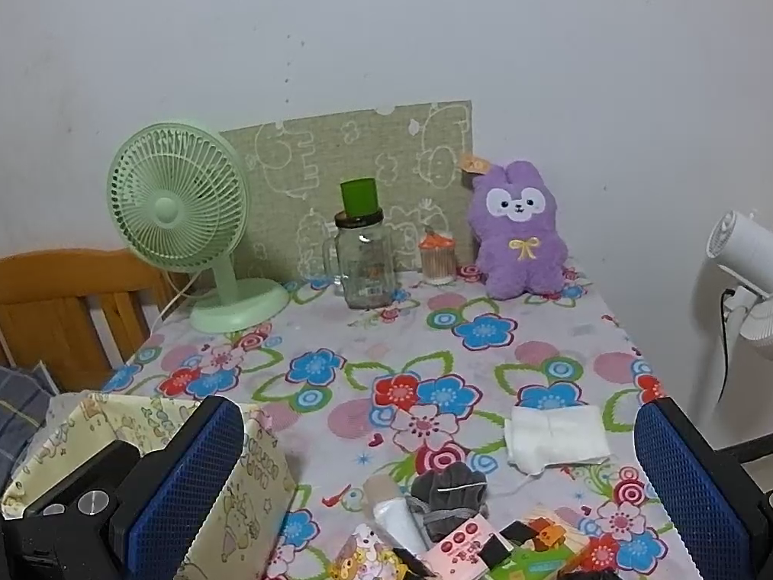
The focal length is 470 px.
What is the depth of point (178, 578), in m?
0.204
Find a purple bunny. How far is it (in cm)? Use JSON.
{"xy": [512, 214], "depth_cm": 69.3}
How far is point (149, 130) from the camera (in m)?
0.517
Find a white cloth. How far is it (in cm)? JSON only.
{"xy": [542, 437], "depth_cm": 37.4}
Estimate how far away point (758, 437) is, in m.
1.057
